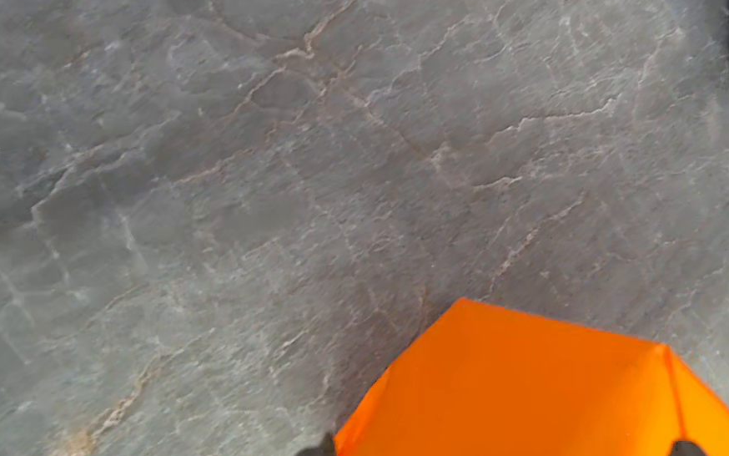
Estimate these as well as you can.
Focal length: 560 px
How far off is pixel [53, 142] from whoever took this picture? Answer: Approximately 21.9 cm
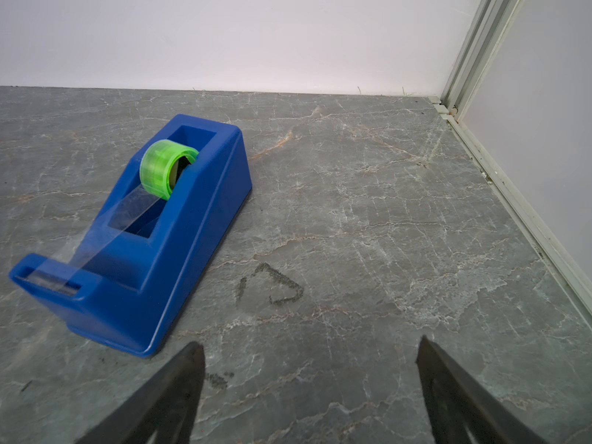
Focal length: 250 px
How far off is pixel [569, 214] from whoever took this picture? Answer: Approximately 20.8 cm
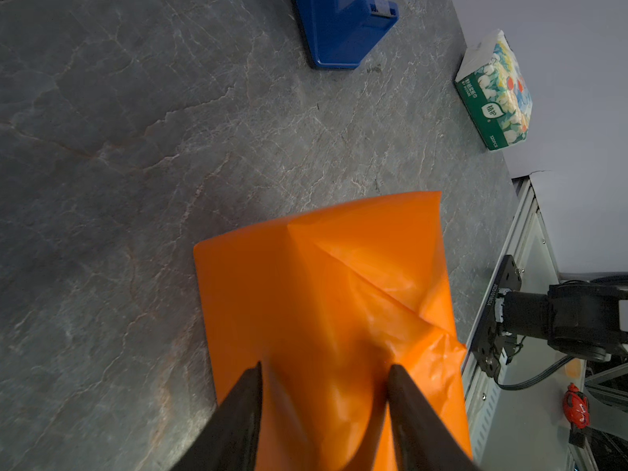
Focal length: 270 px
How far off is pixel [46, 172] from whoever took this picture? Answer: Approximately 14.3 cm
